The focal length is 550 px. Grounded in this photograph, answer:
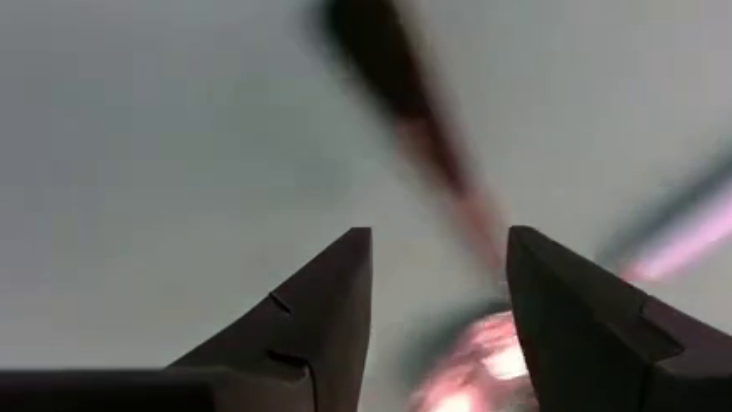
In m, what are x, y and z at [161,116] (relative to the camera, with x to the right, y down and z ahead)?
(-0.039, -0.018, 0.109)

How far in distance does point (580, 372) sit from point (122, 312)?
97 millimetres

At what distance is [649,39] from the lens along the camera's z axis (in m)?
0.12

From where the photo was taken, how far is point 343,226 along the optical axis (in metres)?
0.13

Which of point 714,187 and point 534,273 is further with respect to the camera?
point 714,187

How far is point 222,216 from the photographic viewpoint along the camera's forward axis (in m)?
0.12

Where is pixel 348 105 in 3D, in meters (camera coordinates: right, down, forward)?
(-0.004, -0.021, 0.115)

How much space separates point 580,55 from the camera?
12.1 cm

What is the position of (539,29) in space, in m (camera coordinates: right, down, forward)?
(0.038, -0.038, 0.116)

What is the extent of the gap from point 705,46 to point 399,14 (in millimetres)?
78

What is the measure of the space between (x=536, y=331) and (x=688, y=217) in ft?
0.28

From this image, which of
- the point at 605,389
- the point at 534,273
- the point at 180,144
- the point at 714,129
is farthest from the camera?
the point at 714,129

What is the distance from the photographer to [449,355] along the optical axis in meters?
0.15

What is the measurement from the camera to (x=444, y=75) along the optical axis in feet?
0.38

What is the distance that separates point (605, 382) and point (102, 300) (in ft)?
0.34

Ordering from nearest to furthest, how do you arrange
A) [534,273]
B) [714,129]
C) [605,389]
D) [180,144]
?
[605,389] < [534,273] < [180,144] < [714,129]

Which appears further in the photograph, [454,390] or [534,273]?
[454,390]

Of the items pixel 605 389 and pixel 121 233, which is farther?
pixel 121 233

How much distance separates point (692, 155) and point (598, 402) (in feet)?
0.32

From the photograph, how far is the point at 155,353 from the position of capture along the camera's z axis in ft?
0.43

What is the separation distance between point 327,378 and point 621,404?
0.04 m

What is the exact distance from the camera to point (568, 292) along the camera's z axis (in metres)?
0.08

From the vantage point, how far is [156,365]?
13.4cm
